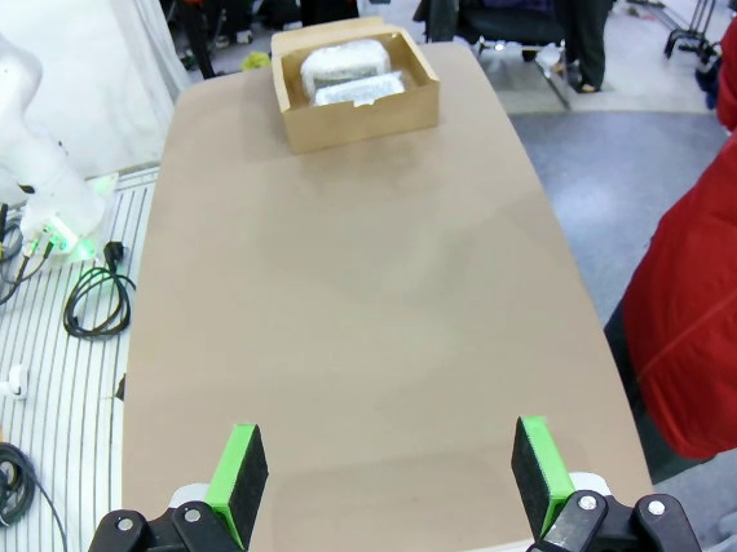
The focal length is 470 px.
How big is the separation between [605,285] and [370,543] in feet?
4.853

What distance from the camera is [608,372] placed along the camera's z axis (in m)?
0.491

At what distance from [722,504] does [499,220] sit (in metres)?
1.354

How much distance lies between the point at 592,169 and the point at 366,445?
1864mm

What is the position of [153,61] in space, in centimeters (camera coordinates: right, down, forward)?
(-95.0, -95.3, 178.2)

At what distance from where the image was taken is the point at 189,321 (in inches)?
22.71

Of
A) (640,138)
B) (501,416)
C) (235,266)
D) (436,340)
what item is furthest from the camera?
(640,138)

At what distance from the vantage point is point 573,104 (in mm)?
2168

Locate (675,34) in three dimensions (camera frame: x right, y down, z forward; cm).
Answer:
(204.7, -166.7, 239.3)

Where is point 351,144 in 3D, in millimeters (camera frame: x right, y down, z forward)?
(-28, -210, 730)

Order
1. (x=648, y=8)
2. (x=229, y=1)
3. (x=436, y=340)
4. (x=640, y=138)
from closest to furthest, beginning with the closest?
(x=436, y=340)
(x=640, y=138)
(x=229, y=1)
(x=648, y=8)

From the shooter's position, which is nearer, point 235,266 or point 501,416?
point 501,416

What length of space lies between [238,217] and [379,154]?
0.234 metres

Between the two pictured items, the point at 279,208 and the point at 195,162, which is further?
the point at 195,162

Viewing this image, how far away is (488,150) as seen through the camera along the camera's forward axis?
0.701 m

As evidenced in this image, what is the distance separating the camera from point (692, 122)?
6.895 feet

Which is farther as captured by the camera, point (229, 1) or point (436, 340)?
point (229, 1)

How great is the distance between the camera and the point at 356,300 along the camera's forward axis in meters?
0.572

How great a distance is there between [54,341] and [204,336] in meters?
0.414

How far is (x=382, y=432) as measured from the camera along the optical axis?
0.481 metres

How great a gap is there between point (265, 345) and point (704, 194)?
1.841 ft

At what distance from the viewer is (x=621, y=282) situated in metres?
1.591

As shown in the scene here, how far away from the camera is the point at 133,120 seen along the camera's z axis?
181.6 cm
